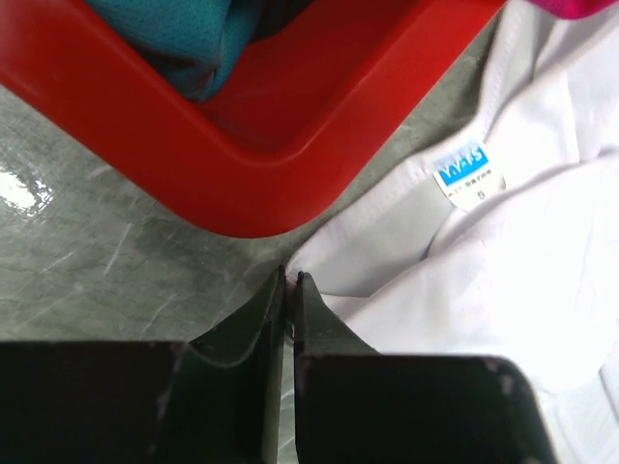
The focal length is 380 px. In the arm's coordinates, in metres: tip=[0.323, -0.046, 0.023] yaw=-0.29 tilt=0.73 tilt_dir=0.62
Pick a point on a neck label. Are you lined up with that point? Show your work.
Neck label: pixel (468, 174)
Where the gripper would land if lowered straight down: (279, 267)
Error right in the picture ≈ 0.092 m
Error up in the picture ≈ 0.036 m
Picture right, in the arm's axes = (cos(yaw), sin(yaw)) = (cos(-0.29), sin(-0.29)) = (0.958, -0.286)
Picture up, in the arm's axes = (-sin(yaw), cos(yaw)) = (0.286, 0.958)
Move = error right × picture right + error up × picture up = 0.092 × (0.958, -0.286) + 0.036 × (0.286, 0.958) = (0.098, 0.008) m
Goal = tip + move = (0.323, -0.046) + (0.098, 0.008) = (0.421, -0.038) m
Distance to move = √(0.098² + 0.008²) = 0.098 m
Lined up (within 0.02 m)? 0.098 ≥ 0.02, so no
